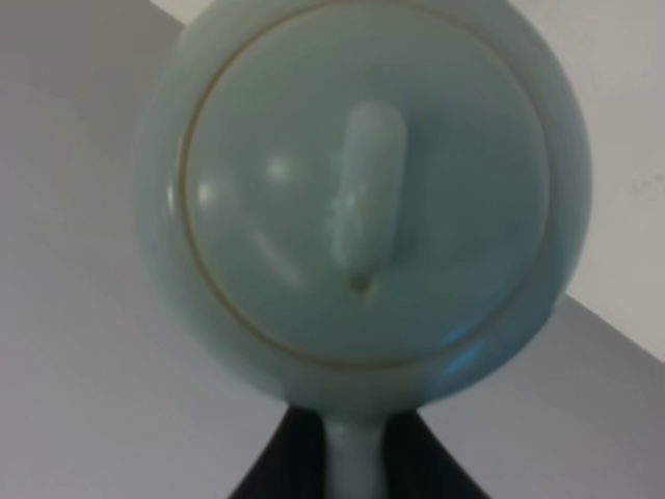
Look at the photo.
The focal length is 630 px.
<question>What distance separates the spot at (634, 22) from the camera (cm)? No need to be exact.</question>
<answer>~18 cm</answer>
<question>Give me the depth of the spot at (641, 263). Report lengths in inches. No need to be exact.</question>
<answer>~12 in</answer>
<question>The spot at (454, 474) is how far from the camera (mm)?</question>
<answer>~92 mm</answer>
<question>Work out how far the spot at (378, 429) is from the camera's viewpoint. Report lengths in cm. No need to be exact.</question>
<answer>~10 cm</answer>
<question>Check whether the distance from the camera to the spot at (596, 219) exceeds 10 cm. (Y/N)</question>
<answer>Y</answer>
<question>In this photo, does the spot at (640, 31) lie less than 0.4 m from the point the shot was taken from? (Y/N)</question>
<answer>Y</answer>
